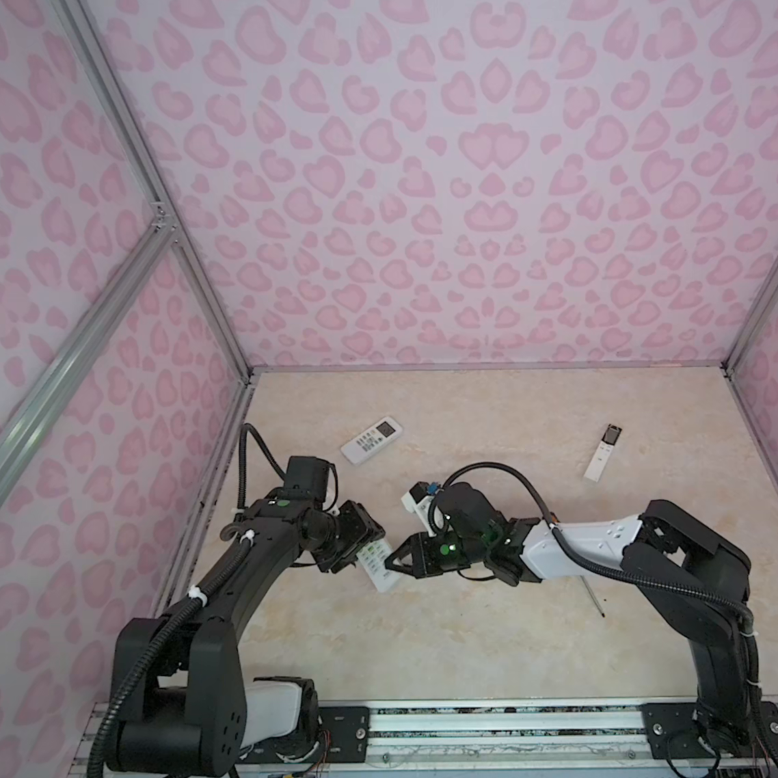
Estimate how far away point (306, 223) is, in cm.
98.2
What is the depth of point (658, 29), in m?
0.769
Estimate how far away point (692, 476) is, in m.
1.043
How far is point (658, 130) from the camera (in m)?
0.872
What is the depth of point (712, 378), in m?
1.219
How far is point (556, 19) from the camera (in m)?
0.762
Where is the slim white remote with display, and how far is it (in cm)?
(605, 447), 105.9 cm
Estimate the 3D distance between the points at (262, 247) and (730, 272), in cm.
96.8
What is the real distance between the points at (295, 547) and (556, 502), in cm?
53.2
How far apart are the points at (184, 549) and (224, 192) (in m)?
0.669
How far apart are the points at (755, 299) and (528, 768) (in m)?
1.019
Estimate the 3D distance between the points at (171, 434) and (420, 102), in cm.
75.4
